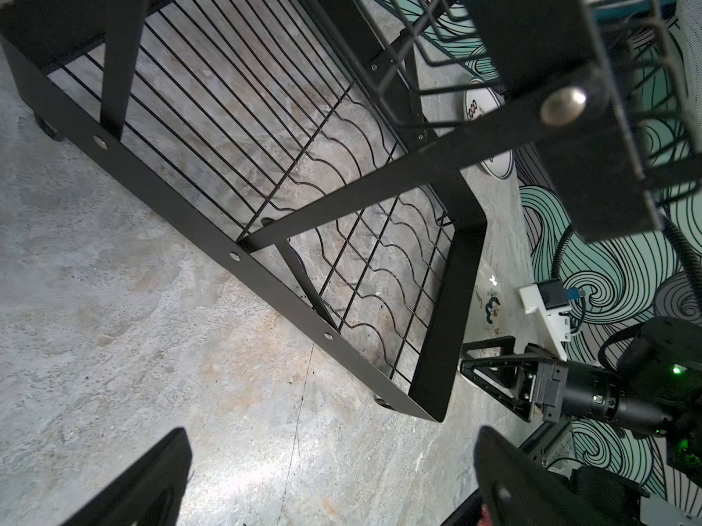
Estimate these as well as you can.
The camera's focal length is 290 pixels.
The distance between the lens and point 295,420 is twenty-seven centimetres.
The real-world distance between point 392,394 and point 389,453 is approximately ten centimetres.
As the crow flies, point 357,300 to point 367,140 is nineteen centimetres.
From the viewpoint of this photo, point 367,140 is thirty-eight centimetres away.
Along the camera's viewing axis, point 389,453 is thirty-four centimetres out.
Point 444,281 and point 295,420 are twenty-six centimetres apart.
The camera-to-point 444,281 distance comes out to forty-two centimetres.
